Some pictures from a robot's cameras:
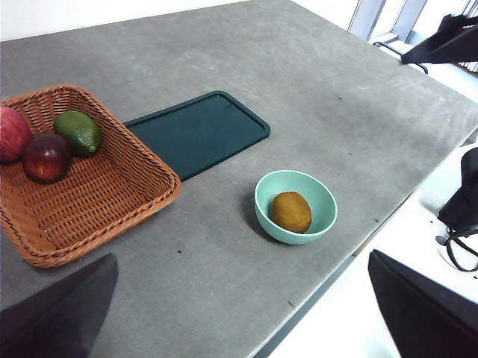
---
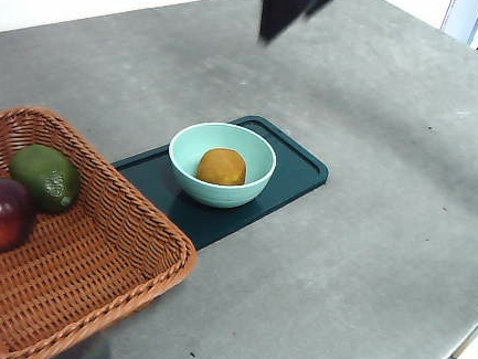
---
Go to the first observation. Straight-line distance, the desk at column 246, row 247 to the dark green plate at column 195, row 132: 24.9cm.
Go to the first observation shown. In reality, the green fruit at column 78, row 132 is 4.7cm wide.
